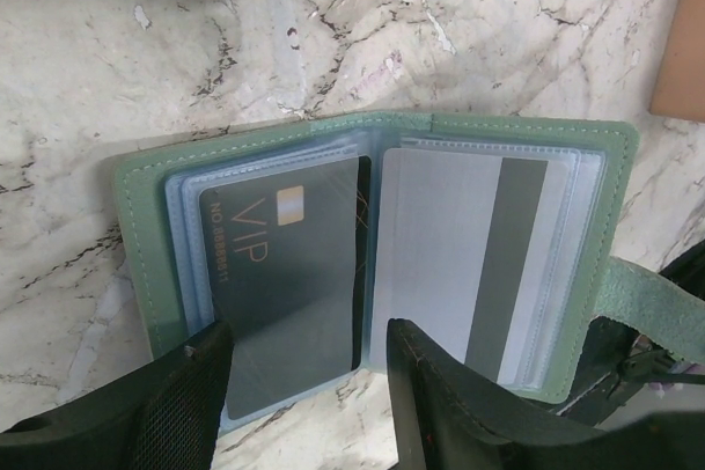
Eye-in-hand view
### How far are the fingers' ends from the black card (cm)?
2.3 cm

